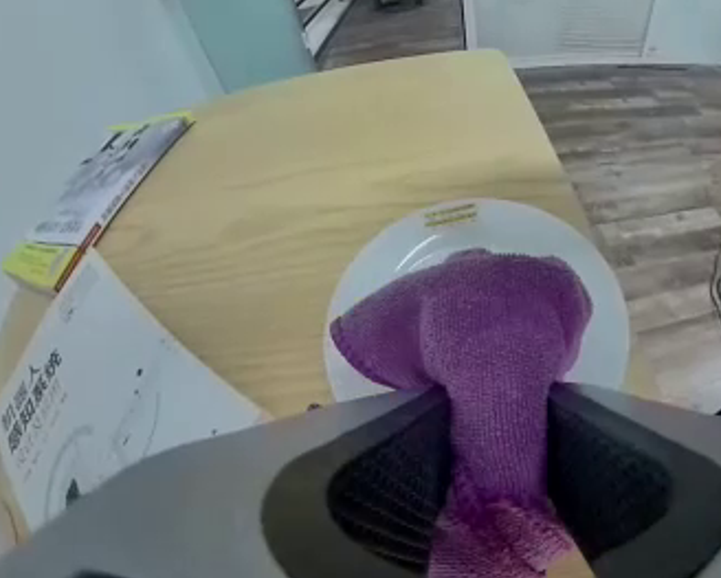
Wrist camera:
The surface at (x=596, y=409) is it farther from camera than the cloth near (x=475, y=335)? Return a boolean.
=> False
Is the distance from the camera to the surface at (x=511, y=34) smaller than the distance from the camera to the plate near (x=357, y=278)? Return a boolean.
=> False
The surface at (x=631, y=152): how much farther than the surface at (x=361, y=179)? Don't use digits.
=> Seventy-one centimetres
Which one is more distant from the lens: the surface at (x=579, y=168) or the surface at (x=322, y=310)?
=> The surface at (x=579, y=168)
